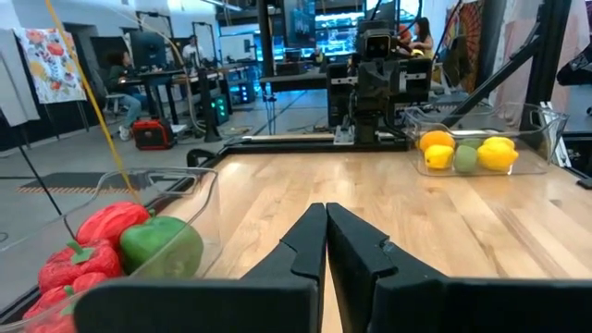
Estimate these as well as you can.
1. I'd like the distance from the camera to the lime at 467,153. No need to be exact.
2 feet
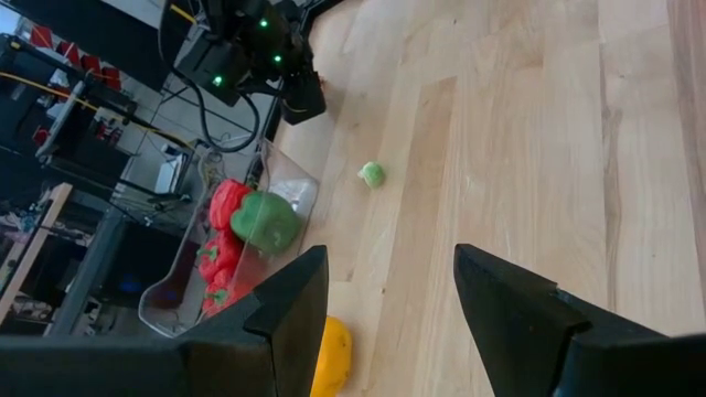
2. I'd like the distance from the camera to the yellow-orange fruit at 330,353. No need to be exact.
1 foot
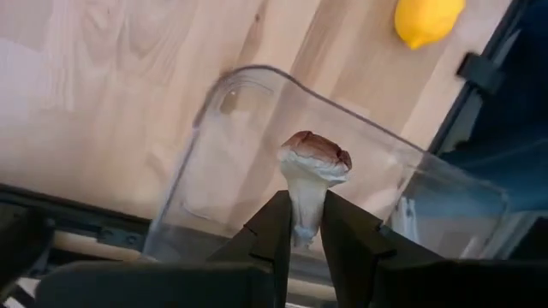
3. I'd like the distance from the camera to the spot at pixel 179,257. No need to be exact.
1 foot
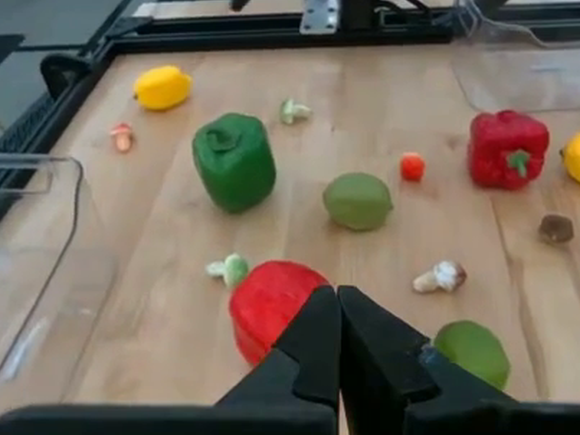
4. I'd like the distance from the camera to the red pepper at 265,303. No need to be exact.
1 foot
